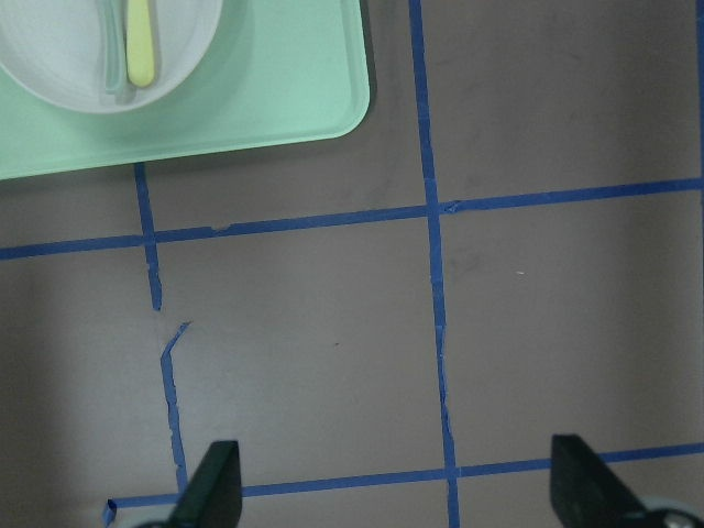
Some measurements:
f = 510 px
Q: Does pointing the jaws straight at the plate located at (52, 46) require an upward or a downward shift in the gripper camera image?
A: Move up in the image.
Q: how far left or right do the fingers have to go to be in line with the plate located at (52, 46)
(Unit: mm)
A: Looks like 261 millimeters to the left.
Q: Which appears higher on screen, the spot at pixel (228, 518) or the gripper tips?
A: The gripper tips are higher in the image.
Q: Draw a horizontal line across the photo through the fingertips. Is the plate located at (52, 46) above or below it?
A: In the photo, the plate located at (52, 46) is above the fingertips.
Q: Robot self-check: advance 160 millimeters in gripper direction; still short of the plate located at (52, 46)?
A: Yes.
